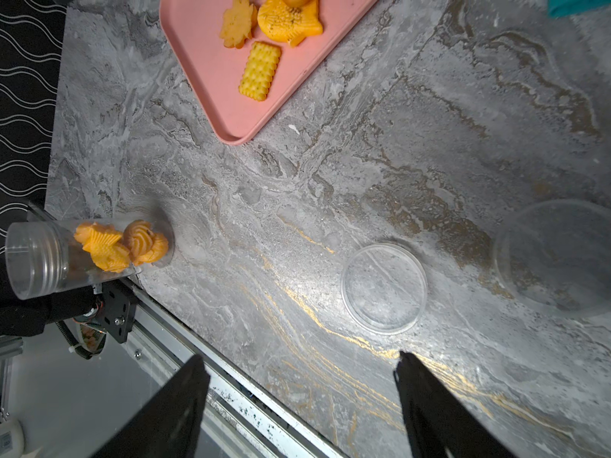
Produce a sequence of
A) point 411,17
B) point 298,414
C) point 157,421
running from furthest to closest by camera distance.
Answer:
1. point 298,414
2. point 411,17
3. point 157,421

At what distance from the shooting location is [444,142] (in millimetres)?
184

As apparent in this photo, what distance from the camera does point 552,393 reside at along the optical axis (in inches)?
6.38

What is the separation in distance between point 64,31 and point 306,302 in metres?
0.61

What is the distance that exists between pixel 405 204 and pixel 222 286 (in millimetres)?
208

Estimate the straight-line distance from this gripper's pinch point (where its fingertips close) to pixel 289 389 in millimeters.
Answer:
184

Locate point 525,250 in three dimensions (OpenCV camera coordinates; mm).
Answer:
(141, 13, 165)

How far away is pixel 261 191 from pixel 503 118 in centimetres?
20.1

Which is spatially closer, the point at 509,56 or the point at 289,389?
the point at 509,56

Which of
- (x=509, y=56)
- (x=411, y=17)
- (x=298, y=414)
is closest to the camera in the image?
(x=509, y=56)

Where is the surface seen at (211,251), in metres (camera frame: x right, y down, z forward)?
(-0.108, 0.024, 0.295)

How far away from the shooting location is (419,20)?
18.9 centimetres

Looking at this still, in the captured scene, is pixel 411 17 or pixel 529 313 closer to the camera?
pixel 529 313

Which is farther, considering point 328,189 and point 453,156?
point 328,189

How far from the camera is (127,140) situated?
366mm

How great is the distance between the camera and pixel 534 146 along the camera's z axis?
0.16m

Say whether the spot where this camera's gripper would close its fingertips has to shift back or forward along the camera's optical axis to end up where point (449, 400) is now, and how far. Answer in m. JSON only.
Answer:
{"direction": "back", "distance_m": 0.022}

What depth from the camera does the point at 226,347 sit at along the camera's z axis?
0.947 feet

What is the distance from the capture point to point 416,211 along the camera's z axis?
0.638ft

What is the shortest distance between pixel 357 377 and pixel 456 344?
0.276ft

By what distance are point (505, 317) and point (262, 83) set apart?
10.35 inches

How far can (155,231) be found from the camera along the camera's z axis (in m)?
0.33

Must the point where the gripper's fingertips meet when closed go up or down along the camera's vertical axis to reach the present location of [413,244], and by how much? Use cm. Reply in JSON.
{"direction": "up", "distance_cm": 3.8}

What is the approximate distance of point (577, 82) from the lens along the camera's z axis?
0.498 feet

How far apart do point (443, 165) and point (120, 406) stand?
1.680ft

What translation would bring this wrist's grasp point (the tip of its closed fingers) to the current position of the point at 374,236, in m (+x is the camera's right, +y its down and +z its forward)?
(0.056, -0.043, 0.113)

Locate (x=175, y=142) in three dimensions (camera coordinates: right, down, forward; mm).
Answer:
(-164, -101, 319)
